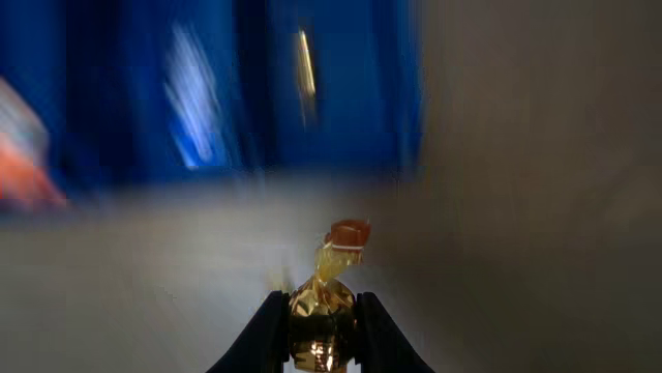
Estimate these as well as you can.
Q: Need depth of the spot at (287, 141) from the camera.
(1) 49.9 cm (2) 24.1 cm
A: (2)
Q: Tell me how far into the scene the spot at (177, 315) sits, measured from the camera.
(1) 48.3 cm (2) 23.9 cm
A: (2)
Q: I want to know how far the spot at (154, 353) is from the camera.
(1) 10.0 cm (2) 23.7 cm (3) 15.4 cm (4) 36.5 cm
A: (2)
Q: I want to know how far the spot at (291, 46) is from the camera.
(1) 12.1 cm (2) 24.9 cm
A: (2)
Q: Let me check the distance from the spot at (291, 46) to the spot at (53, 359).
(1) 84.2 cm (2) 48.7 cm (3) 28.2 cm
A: (3)
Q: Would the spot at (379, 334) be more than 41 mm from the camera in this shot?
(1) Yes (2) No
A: (1)
